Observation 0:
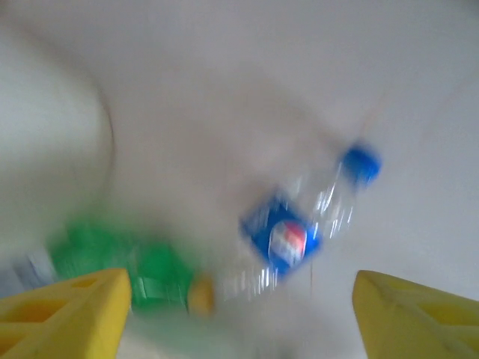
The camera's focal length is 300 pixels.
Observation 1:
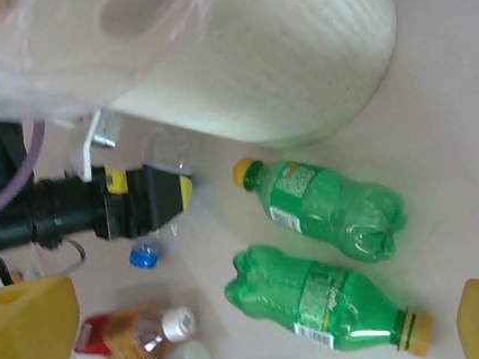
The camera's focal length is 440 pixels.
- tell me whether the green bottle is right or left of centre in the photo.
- right
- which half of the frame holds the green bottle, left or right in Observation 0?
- left
